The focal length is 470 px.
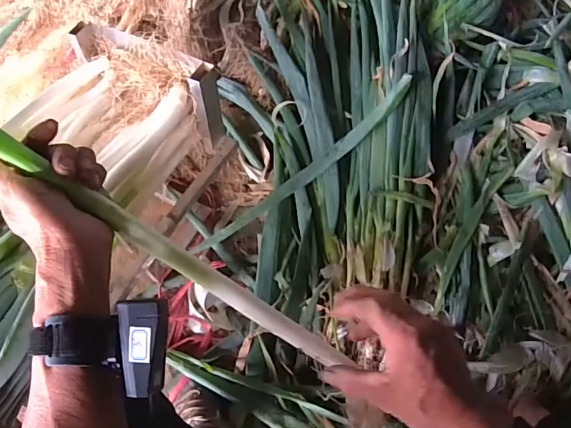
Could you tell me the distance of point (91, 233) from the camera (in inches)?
12.70

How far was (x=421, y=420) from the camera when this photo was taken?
318 millimetres

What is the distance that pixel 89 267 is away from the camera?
0.313 metres

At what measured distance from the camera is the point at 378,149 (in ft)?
2.900

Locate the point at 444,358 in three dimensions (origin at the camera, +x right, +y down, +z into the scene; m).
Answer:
(0.122, 0.105, 0.328)

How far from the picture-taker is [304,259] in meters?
0.827

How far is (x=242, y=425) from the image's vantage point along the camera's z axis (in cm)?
72.6

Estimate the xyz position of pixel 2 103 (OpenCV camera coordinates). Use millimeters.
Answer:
(-786, -341, 1134)

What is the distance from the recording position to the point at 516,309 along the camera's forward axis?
0.790m

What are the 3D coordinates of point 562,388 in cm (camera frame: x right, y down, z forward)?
(48.4, 27.6, 65.8)

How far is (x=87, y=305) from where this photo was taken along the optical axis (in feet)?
0.994

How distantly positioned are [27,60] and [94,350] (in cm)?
123.3

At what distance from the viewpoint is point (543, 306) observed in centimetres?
75.5
